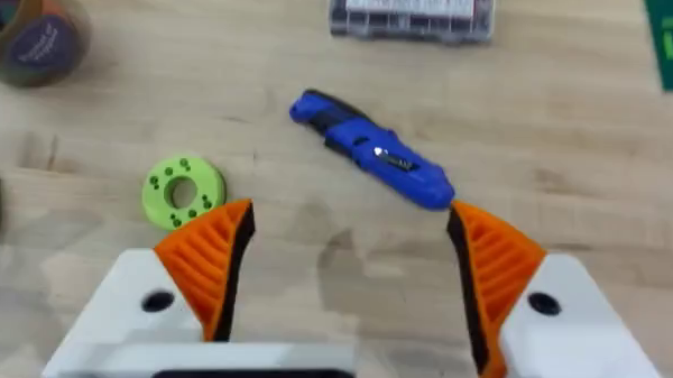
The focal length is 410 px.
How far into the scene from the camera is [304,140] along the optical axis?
481 mm

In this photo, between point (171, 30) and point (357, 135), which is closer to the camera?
point (357, 135)

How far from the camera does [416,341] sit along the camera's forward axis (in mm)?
437

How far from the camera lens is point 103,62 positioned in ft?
1.67

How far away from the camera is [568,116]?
1.561 feet

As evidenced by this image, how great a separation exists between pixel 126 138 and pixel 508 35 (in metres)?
0.48

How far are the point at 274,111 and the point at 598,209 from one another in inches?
15.14

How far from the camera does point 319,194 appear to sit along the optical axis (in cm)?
46.9

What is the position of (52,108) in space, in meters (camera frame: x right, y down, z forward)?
(-0.346, -0.099, 0.500)

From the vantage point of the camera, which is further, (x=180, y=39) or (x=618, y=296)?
(x=180, y=39)

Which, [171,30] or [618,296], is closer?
[618,296]

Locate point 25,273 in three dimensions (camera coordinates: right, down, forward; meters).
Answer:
(-0.350, 0.095, 0.465)

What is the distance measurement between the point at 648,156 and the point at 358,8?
37.2 centimetres

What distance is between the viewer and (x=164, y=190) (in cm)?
45.5

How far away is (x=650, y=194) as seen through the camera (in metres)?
0.46

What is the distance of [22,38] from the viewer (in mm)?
439

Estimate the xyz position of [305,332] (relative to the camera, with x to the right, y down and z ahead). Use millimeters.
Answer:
(-33, 154, 443)

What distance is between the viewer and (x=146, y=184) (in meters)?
0.46

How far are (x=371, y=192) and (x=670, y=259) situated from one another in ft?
1.08

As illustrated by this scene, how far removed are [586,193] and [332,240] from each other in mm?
289

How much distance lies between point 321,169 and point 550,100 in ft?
0.92
